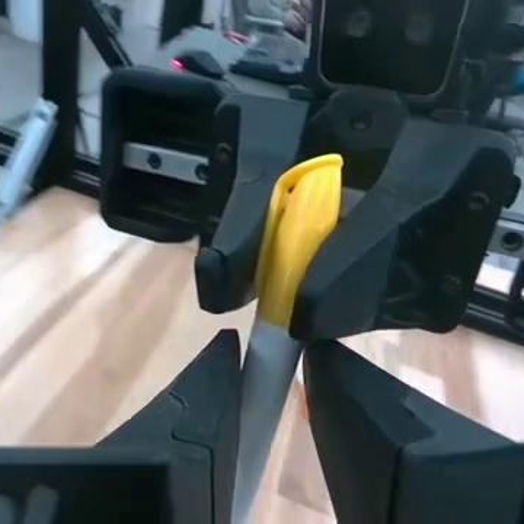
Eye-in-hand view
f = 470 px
gap between jaw tips and the yellow marker seen at <303, 216>?
=> 3.0 cm
